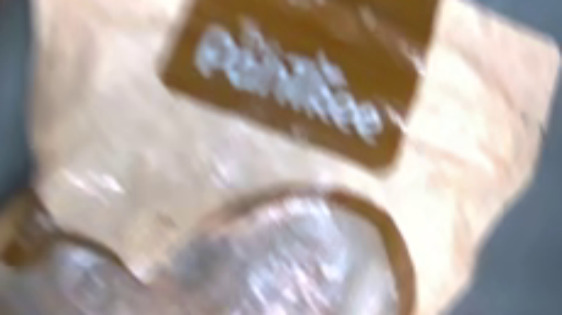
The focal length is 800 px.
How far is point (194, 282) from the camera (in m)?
0.216
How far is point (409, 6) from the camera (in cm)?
23.9
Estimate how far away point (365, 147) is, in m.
0.224
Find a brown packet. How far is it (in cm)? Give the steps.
Position in the image: (294, 106)
Edge pixels: (31, 139), (443, 314)
Span in pixels = sqrt((443 - 31)^2 + (314 - 139)^2) = 448 px
Physical span: about 13.1 cm
Depth = focal length * physical span / span in pixels = 800 * 13.1 / 448 = 23.4 cm
